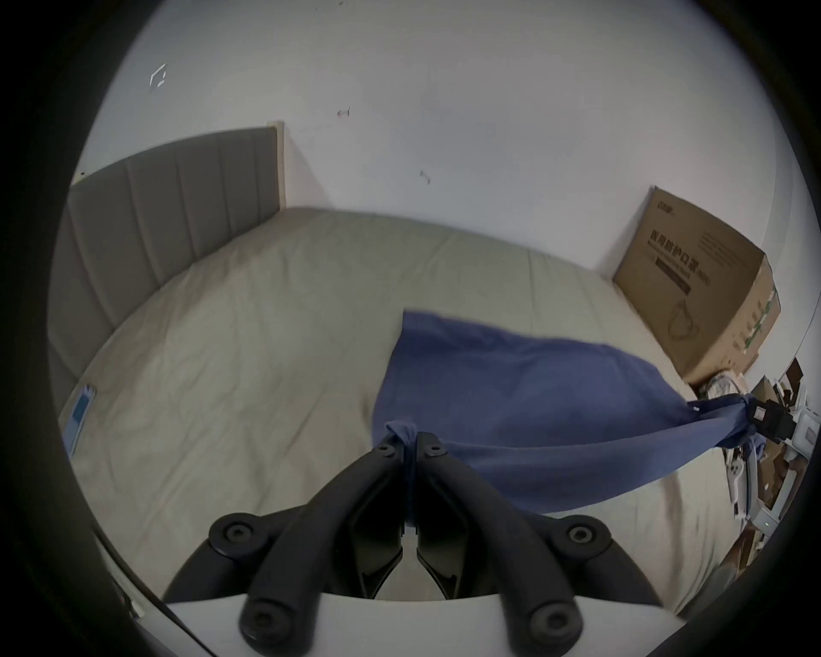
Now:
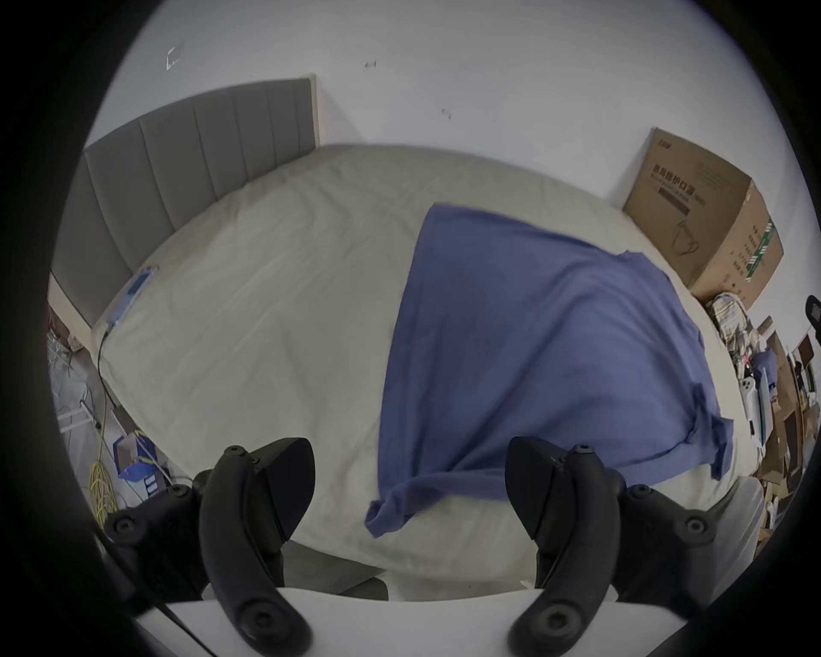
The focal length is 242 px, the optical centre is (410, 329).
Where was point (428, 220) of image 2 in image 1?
[378, 384]
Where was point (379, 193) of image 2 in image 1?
[324, 320]
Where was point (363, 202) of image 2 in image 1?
[301, 341]
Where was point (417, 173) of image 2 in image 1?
[379, 272]
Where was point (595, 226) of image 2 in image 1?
[589, 333]
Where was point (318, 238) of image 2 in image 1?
[240, 416]
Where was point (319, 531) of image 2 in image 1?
out of view
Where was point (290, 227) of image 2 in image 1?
[212, 382]
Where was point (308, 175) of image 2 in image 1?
[254, 266]
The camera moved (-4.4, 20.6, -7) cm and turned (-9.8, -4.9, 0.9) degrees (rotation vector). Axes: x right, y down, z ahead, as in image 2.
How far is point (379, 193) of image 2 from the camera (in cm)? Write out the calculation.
In image 1: (324, 320)
Lens distortion: too large to triangulate
Depth ≈ 45.3 cm
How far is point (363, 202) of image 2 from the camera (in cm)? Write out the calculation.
In image 1: (301, 341)
Lens distortion: too large to triangulate
Depth ≈ 42.1 cm
